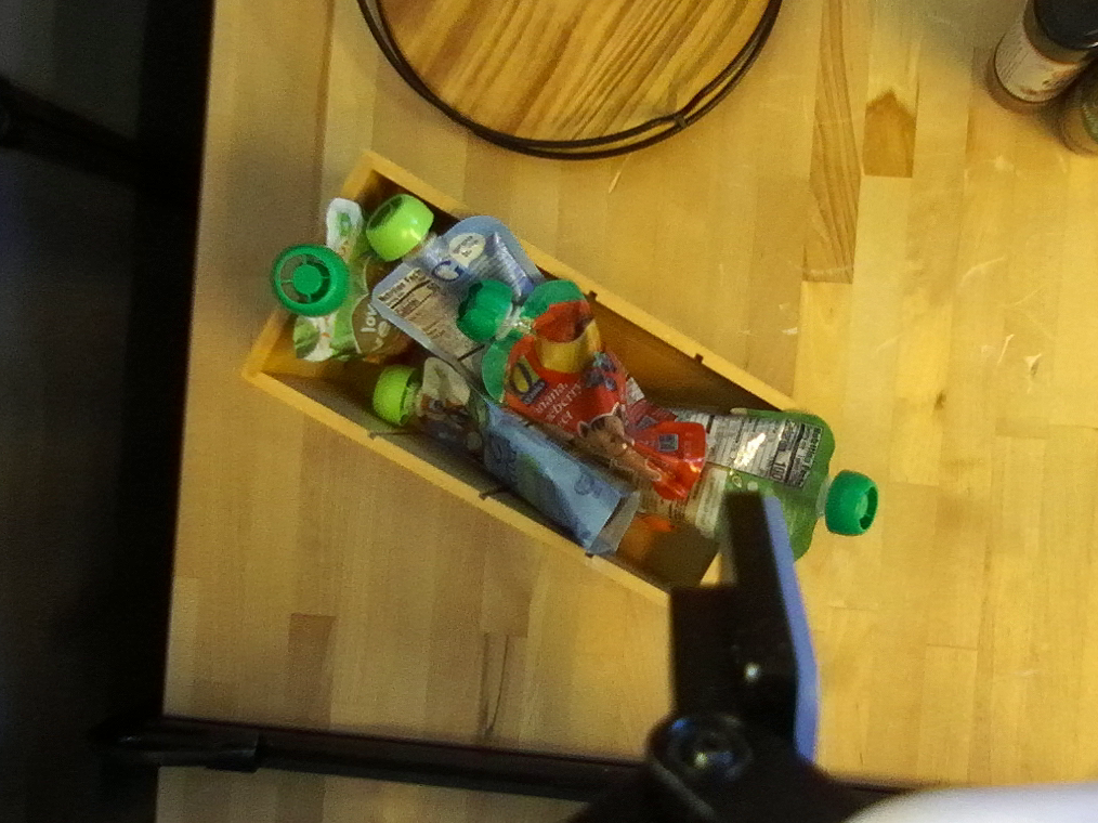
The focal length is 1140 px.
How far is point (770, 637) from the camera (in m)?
0.113
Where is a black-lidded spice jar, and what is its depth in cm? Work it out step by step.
Pixel: (1081, 2)
Edge pixels: (1027, 1), (1089, 63)
Size in the image = sqrt((1089 - 1027)^2 + (63 - 1)^2) = 88 px
Real size ≈ 4.0 cm
Distance from the camera = focal length * real size / size in the image = 1140 * 4.0 / 88 = 51.8 cm
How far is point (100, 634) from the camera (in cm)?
85.1
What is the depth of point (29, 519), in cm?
77.1
